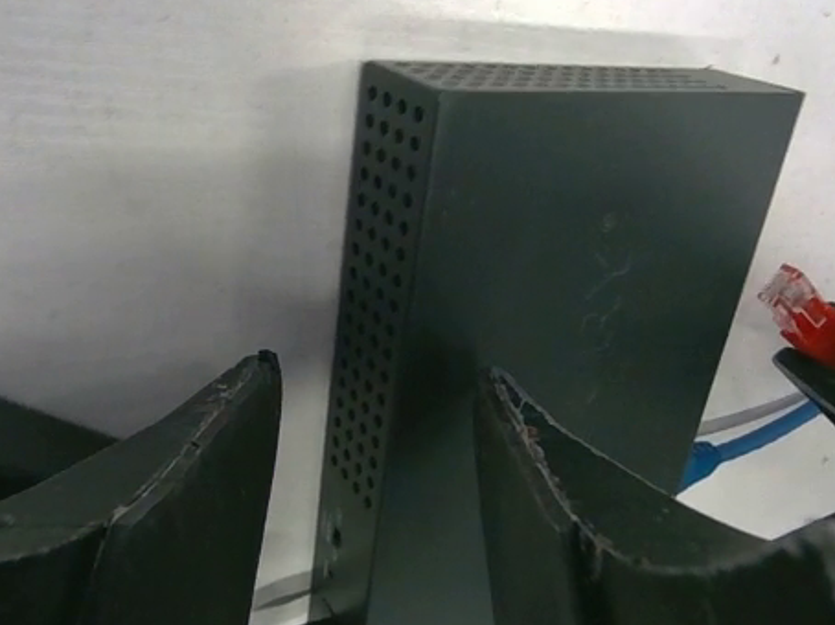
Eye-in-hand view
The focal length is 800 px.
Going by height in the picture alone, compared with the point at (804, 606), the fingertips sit higher.
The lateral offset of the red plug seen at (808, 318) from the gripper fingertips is 0.114 m to the right.
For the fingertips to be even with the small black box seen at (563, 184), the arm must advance 0.027 m.
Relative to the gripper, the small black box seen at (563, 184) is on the right.
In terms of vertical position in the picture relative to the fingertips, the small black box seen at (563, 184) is further up.
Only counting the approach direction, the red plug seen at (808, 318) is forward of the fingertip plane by 0.048 m.
